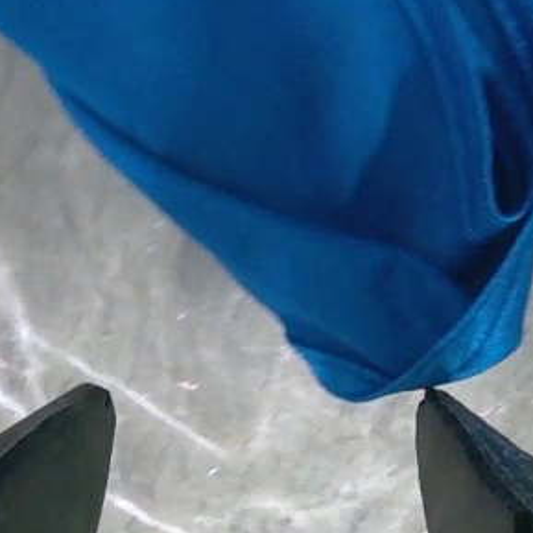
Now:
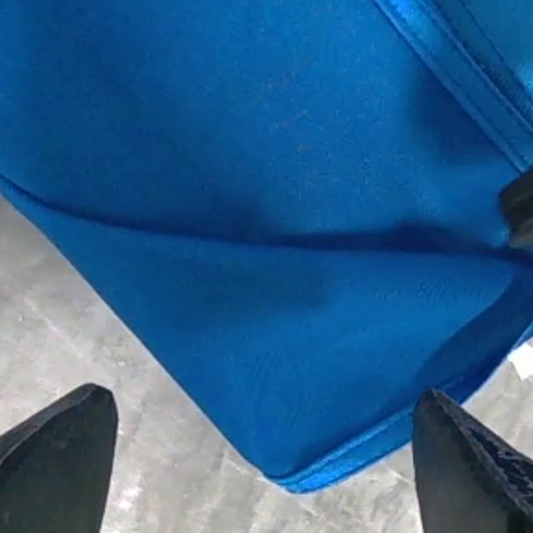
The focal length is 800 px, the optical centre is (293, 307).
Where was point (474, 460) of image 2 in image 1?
on the gripper
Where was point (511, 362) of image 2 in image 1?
out of view
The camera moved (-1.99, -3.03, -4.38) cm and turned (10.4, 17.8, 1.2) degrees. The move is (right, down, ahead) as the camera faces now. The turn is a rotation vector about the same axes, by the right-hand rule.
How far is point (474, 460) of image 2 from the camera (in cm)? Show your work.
Same point in image 1: it moves with the camera, so can't triangulate
Estimated depth ~ 10.5 cm
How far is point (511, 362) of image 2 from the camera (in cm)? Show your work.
Same point in image 1: out of view, so can't triangulate
Estimated depth ~ 24.2 cm
